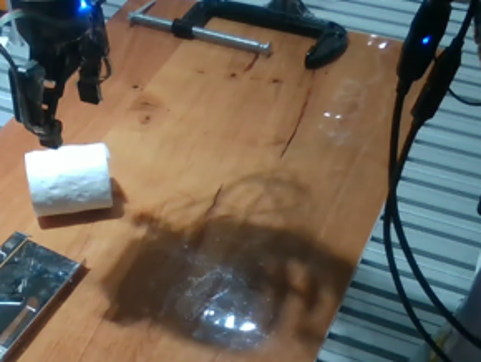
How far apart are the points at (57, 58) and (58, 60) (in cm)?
0.3
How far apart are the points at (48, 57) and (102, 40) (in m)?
0.10
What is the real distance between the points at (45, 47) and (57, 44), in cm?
1.2
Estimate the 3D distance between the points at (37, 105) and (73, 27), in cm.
8.1
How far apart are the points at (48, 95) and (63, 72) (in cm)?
2.7
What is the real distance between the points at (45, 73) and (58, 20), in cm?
5.8
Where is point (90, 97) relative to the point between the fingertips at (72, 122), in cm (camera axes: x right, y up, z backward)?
1.8, 3.2, -2.1
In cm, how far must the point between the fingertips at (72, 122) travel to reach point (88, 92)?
4.4
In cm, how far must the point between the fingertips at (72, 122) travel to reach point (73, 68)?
6.8
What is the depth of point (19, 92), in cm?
73.5
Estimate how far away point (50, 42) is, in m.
0.72
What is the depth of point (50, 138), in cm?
79.3
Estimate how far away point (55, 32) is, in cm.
71.2
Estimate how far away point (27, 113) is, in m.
0.76
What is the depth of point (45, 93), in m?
0.76
